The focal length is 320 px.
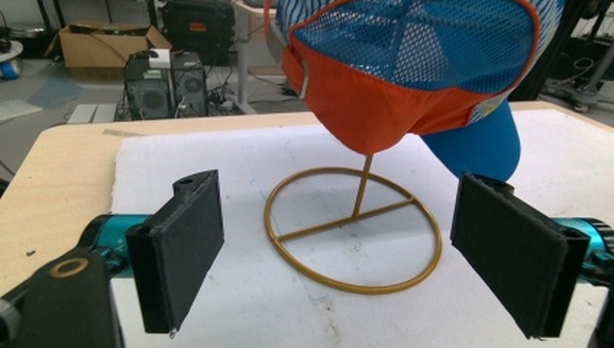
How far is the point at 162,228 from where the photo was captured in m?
0.067

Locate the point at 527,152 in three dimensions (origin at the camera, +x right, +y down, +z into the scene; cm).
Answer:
(32.5, -3.1, 46.0)

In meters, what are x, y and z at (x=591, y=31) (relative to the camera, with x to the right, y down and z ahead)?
(2.751, -1.382, 3.028)

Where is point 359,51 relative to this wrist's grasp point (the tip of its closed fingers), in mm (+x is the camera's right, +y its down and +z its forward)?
(16, -67, 38)

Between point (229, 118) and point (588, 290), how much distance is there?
1.493 ft

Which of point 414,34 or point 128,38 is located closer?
point 414,34

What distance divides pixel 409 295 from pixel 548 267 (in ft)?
0.599

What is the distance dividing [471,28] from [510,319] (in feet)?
0.664

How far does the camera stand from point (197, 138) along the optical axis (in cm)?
38.7

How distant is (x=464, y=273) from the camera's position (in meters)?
0.256

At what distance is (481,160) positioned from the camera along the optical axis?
0.244 m

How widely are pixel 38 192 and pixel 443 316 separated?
380 mm

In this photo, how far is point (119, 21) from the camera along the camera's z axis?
268.8cm

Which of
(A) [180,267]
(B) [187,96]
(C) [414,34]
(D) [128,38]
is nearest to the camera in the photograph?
(A) [180,267]

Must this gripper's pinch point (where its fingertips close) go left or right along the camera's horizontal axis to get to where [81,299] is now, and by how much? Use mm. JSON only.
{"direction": "left", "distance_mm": 47}

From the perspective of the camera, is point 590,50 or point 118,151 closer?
point 118,151

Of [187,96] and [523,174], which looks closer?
[523,174]

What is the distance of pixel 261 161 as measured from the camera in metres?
0.360

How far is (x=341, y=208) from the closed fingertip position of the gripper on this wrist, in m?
0.196

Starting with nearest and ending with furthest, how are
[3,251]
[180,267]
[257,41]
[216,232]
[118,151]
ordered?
[180,267] < [216,232] < [3,251] < [118,151] < [257,41]

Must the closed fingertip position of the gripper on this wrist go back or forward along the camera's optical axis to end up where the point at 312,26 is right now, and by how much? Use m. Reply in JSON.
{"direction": "forward", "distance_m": 0.038}

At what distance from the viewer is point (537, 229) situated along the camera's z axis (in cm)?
6.8

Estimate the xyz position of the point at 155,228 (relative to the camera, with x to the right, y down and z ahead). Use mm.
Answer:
(-32, 11, 66)

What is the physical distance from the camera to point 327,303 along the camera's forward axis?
21.9cm

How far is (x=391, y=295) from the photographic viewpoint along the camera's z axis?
230mm

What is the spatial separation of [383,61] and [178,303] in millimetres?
134

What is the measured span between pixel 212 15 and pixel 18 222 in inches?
104.80
